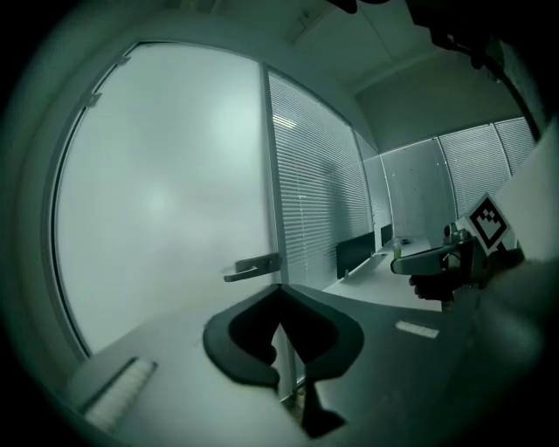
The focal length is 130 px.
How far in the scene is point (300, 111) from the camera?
776 mm

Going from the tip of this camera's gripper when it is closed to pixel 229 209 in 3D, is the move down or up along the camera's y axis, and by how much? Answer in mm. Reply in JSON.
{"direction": "up", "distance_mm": 95}

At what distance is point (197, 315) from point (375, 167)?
2.357 meters

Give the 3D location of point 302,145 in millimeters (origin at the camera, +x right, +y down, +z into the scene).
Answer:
(141, -463, 741)

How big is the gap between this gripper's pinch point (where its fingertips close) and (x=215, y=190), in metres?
0.433

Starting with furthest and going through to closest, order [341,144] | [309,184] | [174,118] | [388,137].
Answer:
[388,137] → [341,144] → [309,184] → [174,118]

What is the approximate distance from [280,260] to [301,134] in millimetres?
768

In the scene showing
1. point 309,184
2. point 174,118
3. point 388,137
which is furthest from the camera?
point 388,137

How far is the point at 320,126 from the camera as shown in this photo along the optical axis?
889 millimetres

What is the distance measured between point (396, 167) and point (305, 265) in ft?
8.135

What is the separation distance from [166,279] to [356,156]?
5.714ft

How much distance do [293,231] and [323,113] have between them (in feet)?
3.688

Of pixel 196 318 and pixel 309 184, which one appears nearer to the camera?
pixel 196 318

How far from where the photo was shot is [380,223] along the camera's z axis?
4.659ft

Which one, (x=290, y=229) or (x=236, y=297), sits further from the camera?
(x=290, y=229)

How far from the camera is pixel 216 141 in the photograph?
0.442m

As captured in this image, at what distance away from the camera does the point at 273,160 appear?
0.576 m

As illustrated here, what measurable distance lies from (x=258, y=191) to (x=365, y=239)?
1009 millimetres

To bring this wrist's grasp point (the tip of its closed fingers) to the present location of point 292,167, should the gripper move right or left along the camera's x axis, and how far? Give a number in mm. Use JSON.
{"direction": "right", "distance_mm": 59}

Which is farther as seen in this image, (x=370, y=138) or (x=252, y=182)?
(x=370, y=138)

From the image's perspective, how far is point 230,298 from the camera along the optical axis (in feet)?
1.403

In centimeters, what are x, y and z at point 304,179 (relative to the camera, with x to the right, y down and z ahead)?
(14.0, -23.3, 71.9)

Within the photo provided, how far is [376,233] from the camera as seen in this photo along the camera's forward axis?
1300mm

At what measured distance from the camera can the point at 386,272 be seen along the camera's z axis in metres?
0.714

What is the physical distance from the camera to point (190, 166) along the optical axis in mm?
389

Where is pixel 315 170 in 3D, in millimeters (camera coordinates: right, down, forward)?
(229, -316, 789)

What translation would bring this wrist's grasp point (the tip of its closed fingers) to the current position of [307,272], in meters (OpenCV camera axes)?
(0.145, 0.231, 0.565)
